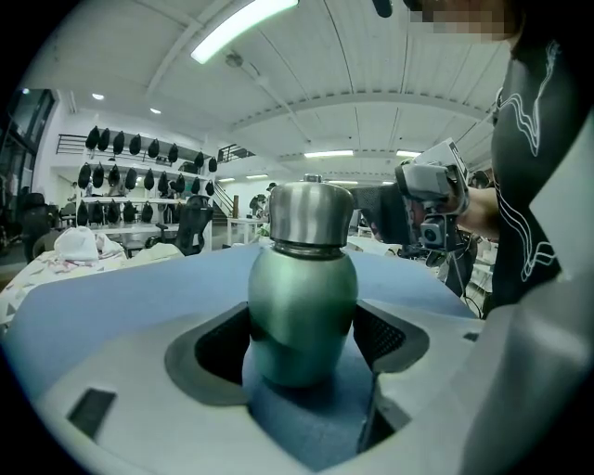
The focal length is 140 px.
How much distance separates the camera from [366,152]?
129.70 inches

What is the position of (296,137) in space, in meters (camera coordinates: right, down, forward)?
(-0.086, -2.448, 3.104)

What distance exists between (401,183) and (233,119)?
3.608 metres

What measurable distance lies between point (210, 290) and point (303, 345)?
7.07 inches

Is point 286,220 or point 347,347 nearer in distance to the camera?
point 286,220

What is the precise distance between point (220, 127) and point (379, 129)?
3363 mm

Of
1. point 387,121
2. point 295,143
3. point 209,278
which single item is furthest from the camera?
point 295,143

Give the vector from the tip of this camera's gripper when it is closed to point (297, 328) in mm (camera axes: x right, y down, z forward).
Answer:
(-10, 5, -32)

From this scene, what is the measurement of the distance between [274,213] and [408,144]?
13.357 ft

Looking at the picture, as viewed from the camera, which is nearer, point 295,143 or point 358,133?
point 358,133

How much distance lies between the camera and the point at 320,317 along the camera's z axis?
78mm

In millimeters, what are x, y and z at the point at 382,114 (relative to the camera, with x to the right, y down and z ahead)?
(1467, -2139, 1797)

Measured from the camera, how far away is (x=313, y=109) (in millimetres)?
1807

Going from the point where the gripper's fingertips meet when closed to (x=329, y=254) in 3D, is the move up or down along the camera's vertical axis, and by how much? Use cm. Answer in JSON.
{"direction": "up", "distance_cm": 4.1}

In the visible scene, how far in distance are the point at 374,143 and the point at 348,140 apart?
648mm

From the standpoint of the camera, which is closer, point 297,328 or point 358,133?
point 297,328

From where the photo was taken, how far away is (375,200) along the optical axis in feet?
0.543

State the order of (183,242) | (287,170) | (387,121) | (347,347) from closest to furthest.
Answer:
(347,347), (183,242), (387,121), (287,170)

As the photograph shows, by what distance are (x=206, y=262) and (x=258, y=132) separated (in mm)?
3711

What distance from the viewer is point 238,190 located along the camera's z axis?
4.967 meters

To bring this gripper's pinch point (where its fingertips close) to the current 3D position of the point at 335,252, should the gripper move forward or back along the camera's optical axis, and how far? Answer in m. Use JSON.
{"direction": "back", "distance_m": 0.023}

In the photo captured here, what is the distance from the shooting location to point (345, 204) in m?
0.083

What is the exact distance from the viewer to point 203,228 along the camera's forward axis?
1.682 metres

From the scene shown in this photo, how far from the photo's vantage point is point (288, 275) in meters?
0.079

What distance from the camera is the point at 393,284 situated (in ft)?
0.850

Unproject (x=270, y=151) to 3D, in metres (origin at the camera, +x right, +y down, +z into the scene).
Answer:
(-0.918, -2.609, 3.950)

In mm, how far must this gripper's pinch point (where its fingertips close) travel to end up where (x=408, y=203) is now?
166
